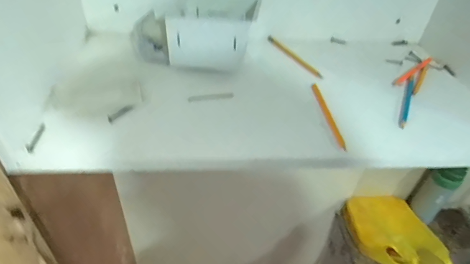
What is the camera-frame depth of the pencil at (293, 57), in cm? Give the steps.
Opposite edges: (267, 36), (322, 78)
True size parallel to the image plane ≈ 12.5 cm
Size in the image = √((322 - 267)² + (78 - 36)²) = 69 px
Focal length ≈ 330 px
Distance from the camera = focal length · true size / size in the image = 330 · 12.5 / 69 = 59.8 cm
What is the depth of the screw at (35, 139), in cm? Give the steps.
Opposite edges: (43, 122), (27, 151)
True size parallel to the image plane ≈ 4.0 cm
Size in the image = √((43 - 27)² + (151 - 122)²) = 33 px
Distance from the camera = focal length · true size / size in the image = 330 · 4.0 / 33 = 40.0 cm
